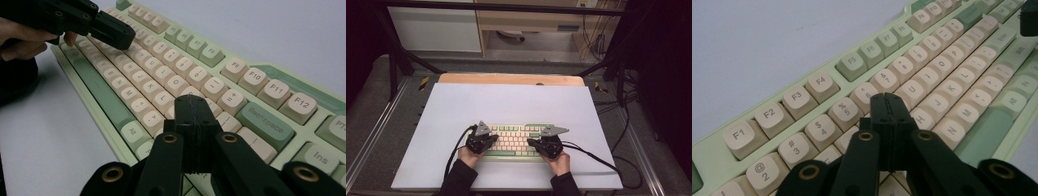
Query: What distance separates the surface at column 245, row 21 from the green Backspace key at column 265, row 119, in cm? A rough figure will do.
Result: 18 centimetres
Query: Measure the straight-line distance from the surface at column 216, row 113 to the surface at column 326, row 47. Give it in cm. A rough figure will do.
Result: 17 centimetres
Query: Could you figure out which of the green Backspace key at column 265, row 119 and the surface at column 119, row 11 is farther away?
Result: The surface at column 119, row 11
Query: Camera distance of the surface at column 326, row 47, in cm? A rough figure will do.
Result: 20 centimetres
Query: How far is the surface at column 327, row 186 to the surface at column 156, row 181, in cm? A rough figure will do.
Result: 5 centimetres
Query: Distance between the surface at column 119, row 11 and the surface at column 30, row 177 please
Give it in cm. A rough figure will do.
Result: 24 centimetres
